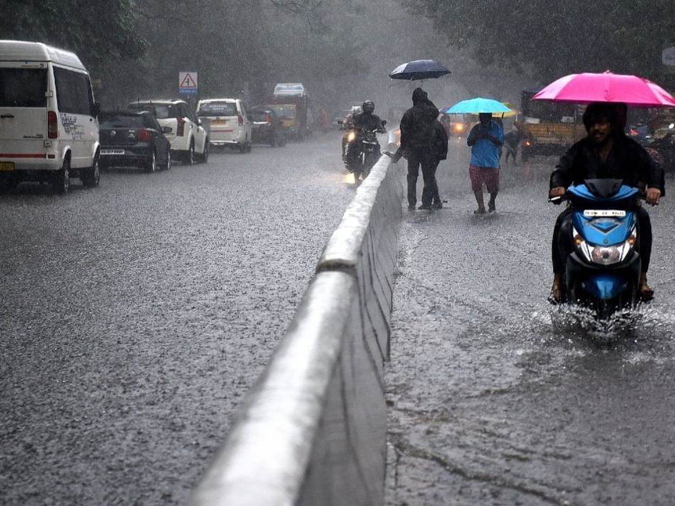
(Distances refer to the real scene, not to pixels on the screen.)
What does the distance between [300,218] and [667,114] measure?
67.5 feet

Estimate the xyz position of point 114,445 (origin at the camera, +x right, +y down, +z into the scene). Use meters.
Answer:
(-0.92, 0.79, 5.11)

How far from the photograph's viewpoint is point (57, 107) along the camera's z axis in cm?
1985

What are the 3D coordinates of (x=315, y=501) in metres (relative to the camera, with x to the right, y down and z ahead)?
(-0.05, 0.54, 2.70)

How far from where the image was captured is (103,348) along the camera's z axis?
729cm

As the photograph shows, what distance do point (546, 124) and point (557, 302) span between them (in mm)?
30720

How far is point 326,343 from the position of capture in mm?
3503

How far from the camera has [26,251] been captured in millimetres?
12169

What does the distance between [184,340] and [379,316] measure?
154 cm

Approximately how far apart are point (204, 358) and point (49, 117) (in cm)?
1362

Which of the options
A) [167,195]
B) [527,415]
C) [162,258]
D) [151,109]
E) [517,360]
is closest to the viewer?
[527,415]

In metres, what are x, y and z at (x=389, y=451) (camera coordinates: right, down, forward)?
(0.20, 0.78, 4.91)

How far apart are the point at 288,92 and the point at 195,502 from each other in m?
64.1

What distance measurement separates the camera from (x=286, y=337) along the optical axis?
3.50 metres

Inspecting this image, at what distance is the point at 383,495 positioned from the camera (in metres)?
4.34

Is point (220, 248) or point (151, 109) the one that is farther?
point (151, 109)

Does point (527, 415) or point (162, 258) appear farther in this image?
point (162, 258)

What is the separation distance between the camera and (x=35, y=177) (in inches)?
800

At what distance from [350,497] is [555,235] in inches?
188

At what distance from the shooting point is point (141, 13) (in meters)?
41.4

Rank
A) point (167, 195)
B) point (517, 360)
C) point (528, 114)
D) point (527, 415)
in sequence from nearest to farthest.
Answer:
point (527, 415) → point (517, 360) → point (167, 195) → point (528, 114)

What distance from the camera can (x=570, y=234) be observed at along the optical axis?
24.7 ft

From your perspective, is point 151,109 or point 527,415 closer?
point 527,415
